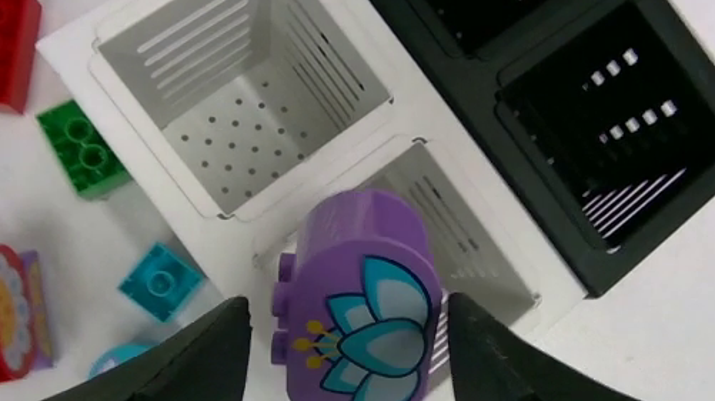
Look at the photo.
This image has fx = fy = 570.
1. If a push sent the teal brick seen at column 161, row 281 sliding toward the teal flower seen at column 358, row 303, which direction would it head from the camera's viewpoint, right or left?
Right
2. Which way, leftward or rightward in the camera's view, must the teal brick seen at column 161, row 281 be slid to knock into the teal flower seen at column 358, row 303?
Rightward
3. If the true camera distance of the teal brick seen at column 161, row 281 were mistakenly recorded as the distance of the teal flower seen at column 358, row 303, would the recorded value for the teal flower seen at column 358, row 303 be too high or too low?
Too high
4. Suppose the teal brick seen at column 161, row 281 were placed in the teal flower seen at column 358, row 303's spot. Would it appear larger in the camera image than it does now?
Yes
